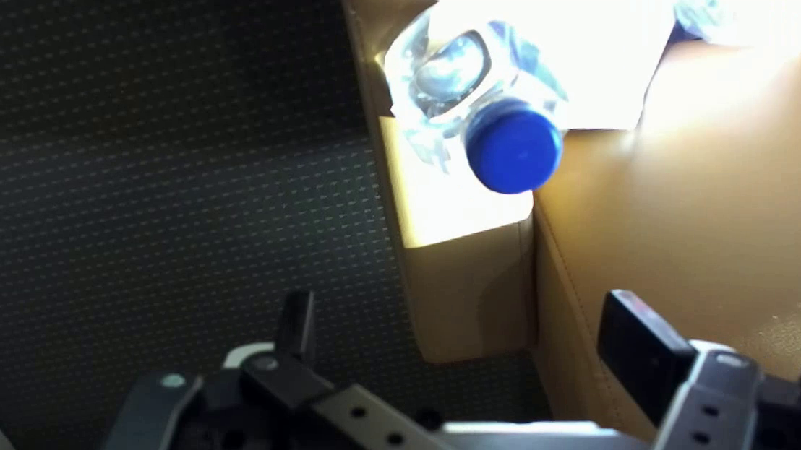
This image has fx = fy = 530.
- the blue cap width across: 28 mm
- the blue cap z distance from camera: 171 mm
